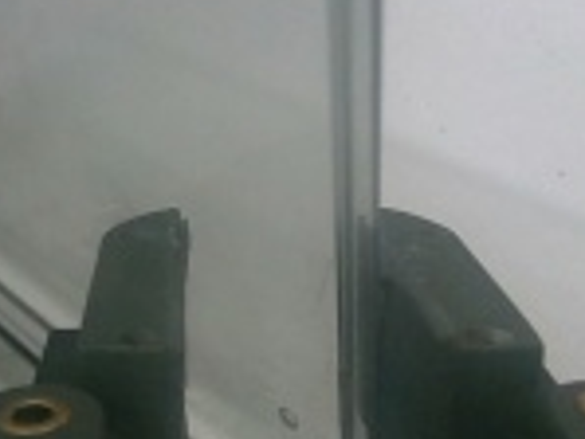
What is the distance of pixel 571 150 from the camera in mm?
245

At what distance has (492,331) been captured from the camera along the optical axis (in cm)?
8.1

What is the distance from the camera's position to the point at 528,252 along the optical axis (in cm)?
21.7

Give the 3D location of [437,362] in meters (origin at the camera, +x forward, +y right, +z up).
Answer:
(0.082, 0.014, -0.014)

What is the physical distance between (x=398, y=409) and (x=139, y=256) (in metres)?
0.033

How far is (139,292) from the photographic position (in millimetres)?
88

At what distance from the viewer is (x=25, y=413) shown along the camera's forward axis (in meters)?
0.071

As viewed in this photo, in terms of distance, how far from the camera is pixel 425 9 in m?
0.317

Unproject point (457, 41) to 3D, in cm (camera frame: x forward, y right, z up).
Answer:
(29.8, 5.4, 5.9)

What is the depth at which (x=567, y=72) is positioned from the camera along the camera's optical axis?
27.5 cm

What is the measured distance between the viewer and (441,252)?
9.7cm

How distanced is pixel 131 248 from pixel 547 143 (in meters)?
0.177

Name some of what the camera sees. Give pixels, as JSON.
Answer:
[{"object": "lid", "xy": [127, 72]}]
